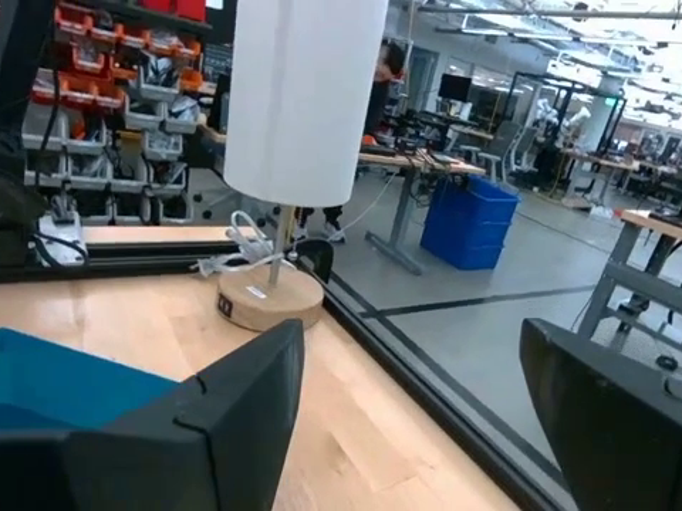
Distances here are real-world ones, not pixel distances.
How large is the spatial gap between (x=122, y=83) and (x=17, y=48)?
1.715m

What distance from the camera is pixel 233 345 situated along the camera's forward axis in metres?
0.538

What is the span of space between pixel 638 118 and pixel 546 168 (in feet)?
3.465

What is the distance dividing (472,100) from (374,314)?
3.724 metres

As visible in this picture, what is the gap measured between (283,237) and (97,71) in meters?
1.811

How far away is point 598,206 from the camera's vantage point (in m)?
5.174

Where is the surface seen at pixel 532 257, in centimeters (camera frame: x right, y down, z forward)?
(167.4, 1.8, 392.3)

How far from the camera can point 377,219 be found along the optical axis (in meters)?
4.092

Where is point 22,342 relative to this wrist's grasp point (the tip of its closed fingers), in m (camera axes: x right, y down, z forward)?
(-0.273, 0.051, 0.273)

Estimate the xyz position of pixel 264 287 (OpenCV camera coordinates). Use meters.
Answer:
(-0.099, 0.042, 0.609)

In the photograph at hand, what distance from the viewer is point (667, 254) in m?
2.564

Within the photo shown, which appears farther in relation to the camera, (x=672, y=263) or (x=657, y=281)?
(x=672, y=263)

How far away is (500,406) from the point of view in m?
1.914

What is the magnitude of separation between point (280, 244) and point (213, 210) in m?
2.505

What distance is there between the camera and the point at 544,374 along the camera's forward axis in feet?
0.299

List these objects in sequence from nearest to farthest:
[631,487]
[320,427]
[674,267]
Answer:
1. [631,487]
2. [320,427]
3. [674,267]

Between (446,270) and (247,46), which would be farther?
(446,270)

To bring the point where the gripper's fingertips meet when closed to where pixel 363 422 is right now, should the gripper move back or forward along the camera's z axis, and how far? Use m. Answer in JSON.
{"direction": "forward", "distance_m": 0.349}

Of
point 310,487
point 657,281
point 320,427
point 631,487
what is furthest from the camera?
point 657,281

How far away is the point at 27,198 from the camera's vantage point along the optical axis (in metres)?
0.544

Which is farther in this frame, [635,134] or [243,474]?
[635,134]

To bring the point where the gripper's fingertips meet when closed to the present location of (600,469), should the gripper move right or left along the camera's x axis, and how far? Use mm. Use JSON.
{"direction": "right", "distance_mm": 26}

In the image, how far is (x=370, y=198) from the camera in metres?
4.510

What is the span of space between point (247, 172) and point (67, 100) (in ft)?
6.053

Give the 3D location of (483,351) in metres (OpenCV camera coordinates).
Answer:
(0.736, 0.493, 2.321)

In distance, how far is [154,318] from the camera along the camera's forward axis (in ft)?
1.829

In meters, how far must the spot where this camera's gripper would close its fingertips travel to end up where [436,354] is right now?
2.213
